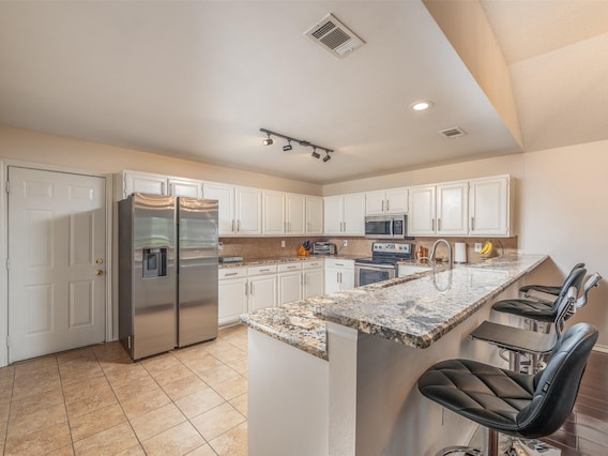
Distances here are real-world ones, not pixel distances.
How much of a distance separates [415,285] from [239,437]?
1.54m

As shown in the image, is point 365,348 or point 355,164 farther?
point 355,164

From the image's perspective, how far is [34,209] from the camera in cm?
315

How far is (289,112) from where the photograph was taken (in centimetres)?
258

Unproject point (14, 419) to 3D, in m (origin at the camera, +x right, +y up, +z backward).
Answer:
(-2.08, -1.38, -2.11)

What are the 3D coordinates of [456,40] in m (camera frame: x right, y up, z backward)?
(0.89, 1.10, -1.67)

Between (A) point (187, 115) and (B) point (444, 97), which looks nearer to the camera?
(B) point (444, 97)

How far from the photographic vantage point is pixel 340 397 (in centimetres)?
94

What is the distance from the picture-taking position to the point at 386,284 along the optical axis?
157 cm

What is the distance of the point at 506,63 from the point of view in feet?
8.91

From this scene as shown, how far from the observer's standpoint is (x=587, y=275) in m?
3.26

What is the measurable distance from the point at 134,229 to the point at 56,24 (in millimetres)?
1966

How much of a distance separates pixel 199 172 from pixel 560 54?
4.31m

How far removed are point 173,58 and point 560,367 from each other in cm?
238

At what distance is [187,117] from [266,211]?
231cm

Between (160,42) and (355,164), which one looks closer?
(160,42)

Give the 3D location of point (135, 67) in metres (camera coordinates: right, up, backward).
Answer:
(-1.12, 1.06, -1.93)

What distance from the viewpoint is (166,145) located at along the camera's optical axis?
3541mm

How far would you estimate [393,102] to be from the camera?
237 cm

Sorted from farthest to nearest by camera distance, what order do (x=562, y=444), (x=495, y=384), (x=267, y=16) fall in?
(x=562, y=444)
(x=267, y=16)
(x=495, y=384)

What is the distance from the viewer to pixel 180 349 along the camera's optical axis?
3.39 m

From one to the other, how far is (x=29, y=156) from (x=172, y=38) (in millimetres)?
2656

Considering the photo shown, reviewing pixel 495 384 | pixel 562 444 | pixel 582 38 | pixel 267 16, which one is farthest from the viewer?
pixel 582 38
